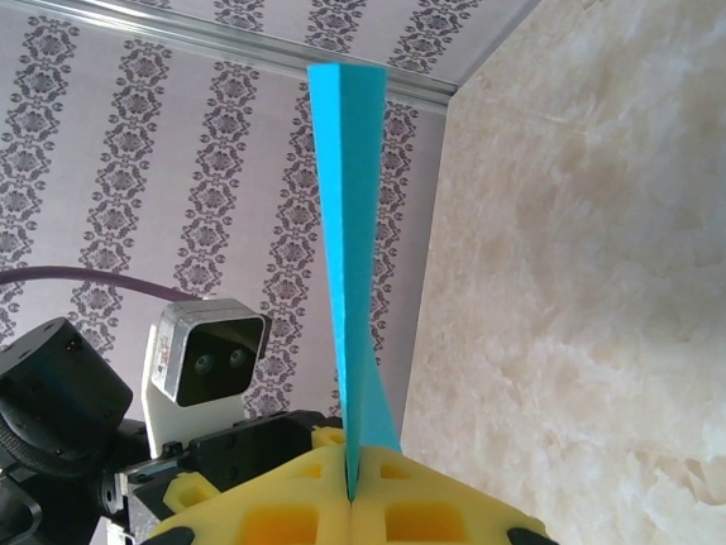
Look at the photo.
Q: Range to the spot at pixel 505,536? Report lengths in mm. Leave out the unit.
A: 60
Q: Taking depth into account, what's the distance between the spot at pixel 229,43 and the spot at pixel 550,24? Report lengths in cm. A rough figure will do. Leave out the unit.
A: 49
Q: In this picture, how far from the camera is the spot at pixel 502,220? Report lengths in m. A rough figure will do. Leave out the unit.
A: 0.54
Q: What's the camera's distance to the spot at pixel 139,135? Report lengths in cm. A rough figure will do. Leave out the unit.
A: 75
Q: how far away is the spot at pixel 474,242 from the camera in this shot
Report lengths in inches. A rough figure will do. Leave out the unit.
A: 24
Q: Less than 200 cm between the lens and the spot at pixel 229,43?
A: Yes
